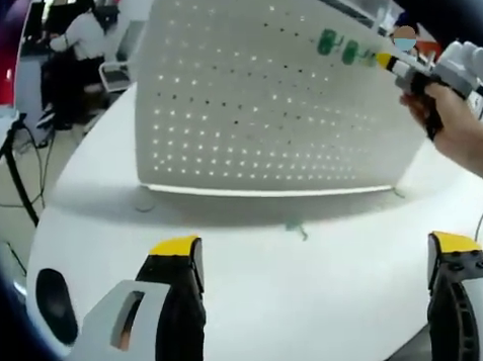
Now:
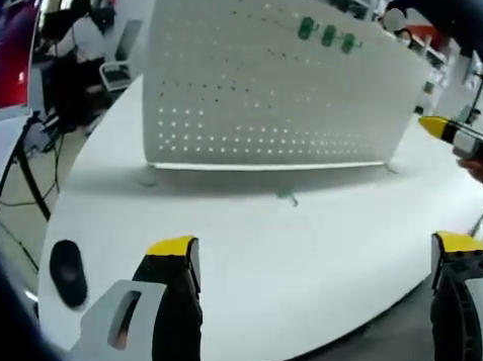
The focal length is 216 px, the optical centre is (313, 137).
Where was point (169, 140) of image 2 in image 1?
[165, 159]
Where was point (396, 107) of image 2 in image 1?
[405, 127]
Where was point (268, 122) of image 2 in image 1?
[273, 142]
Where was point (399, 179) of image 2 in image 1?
[407, 203]
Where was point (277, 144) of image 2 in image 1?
[285, 167]
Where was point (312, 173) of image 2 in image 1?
[320, 198]
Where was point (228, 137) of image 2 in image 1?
[231, 159]
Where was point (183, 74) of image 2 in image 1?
[182, 85]
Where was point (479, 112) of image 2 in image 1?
hidden
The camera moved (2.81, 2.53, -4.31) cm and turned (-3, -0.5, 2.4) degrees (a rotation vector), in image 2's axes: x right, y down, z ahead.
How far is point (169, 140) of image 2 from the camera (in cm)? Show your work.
Same point in image 1: (165, 159)
Lens distortion: too large to triangulate
Estimated depth: about 34.0 cm
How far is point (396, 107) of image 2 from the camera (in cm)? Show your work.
Same point in image 1: (405, 127)
Lens distortion: too large to triangulate
Estimated depth: about 59.4 cm
